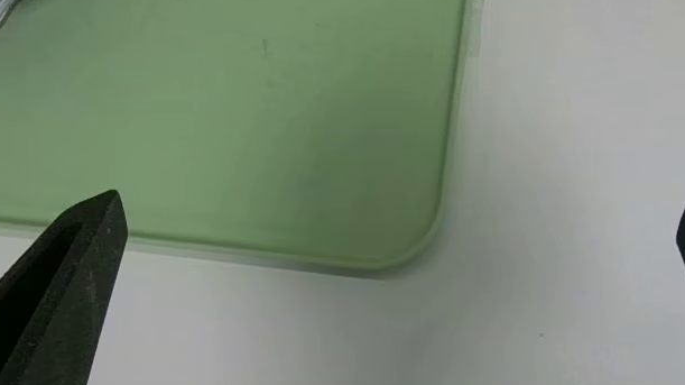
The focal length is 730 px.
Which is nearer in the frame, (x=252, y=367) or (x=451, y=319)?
(x=451, y=319)

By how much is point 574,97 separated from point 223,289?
19.2 cm

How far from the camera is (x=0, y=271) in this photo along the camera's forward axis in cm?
41.0

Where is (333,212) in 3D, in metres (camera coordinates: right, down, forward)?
(-0.005, 0.010, 0.358)

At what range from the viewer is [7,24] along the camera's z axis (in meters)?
0.451

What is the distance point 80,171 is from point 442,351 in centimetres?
22.5

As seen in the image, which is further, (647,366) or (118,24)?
(118,24)

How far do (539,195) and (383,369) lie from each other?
10.7 centimetres

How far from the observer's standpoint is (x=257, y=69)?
39.0 centimetres

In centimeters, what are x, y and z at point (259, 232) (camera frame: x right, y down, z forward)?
(-4.2, 2.1, 36.7)

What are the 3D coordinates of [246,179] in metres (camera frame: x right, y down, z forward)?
(-0.050, -0.006, 0.377)

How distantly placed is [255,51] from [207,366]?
167mm

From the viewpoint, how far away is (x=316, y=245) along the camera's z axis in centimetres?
35.6

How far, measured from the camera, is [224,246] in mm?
370

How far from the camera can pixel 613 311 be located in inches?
12.21

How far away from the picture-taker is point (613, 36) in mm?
340

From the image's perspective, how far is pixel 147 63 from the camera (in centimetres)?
41.2

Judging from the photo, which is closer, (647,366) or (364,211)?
(647,366)

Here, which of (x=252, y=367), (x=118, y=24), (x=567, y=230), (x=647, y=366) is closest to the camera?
(x=647, y=366)

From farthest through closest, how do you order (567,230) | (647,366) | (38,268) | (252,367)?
(252,367), (567,230), (647,366), (38,268)

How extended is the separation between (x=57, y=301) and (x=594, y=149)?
28.4cm

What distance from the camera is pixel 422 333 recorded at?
33.2cm

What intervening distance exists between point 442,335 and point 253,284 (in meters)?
0.097
